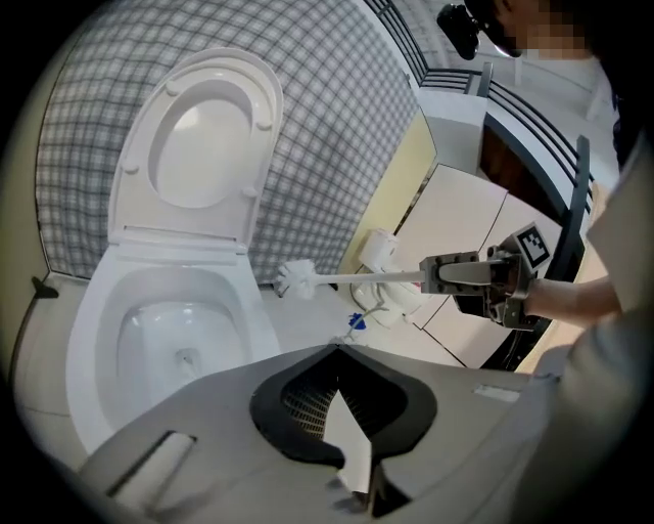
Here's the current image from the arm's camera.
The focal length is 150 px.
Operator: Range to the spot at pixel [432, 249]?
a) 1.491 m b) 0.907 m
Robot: a) 1.491 m
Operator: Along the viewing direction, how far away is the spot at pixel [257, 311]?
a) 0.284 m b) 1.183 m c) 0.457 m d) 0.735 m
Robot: a) 0.284 m
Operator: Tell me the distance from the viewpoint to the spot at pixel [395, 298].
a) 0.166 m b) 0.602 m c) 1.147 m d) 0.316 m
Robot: c) 1.147 m
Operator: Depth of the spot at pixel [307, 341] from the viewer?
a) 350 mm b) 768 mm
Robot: b) 768 mm
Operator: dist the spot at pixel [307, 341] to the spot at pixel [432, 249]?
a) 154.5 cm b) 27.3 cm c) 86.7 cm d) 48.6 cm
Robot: a) 154.5 cm
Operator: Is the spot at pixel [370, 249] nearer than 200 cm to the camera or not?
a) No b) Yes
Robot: b) Yes
